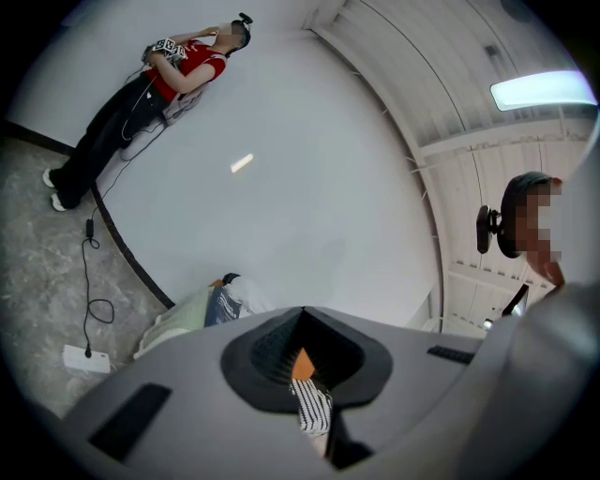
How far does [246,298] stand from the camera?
0.654 m

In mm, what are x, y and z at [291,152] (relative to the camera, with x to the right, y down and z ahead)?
(-54, -570, 874)

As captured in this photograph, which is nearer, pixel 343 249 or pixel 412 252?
pixel 343 249

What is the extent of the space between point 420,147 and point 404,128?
268 mm

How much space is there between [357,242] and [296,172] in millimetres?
712

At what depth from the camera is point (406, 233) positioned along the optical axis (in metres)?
1.297

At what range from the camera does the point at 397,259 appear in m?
1.283

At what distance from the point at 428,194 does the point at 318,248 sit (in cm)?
143.9

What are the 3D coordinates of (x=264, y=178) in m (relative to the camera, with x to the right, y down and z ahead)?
(-0.216, -0.366, 0.843)

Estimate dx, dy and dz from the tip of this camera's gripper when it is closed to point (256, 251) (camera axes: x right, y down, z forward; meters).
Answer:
(-0.278, 0.041, 0.761)

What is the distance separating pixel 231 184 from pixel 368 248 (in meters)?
1.151

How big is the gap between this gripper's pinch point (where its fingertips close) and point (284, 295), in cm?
92.4

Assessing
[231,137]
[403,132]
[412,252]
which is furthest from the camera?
[412,252]

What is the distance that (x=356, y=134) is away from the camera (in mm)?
1015

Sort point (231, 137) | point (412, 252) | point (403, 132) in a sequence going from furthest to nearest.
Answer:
point (412, 252), point (403, 132), point (231, 137)

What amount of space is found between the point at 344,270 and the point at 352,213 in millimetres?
457

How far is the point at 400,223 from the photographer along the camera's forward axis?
1.254 metres

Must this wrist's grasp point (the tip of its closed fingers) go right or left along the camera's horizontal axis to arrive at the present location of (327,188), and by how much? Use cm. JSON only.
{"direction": "right", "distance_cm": 19.6}

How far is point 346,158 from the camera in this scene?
1.002 m

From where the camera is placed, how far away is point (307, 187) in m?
0.930

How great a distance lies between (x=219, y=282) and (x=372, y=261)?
3.959ft

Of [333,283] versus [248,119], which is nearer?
[248,119]

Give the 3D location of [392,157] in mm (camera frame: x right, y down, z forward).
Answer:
(929, -788, 1160)

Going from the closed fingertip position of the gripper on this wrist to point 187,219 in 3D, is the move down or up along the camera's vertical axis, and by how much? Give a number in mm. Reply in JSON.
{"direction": "up", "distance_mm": 156}

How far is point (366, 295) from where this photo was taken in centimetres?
119.3

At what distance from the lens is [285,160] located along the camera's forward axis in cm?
86.9
